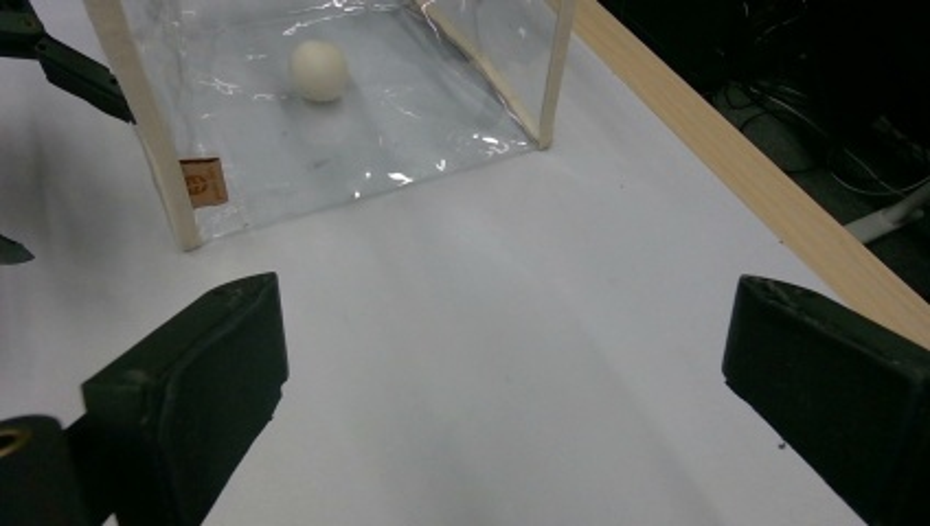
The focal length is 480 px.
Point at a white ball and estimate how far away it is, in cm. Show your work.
Location: (319, 60)
Opposite edges: (319, 42), (319, 101)
Size in pixels = 101 - 42 = 59 px
Real size ≈ 3.8 cm
Distance from the camera = focal length * real size / size in pixels = 480 * 3.8 / 59 = 30.9 cm
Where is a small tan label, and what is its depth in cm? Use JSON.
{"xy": [202, 169], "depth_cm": 22.7}
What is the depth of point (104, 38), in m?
0.172
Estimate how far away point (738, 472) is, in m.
0.238
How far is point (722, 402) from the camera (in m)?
0.258
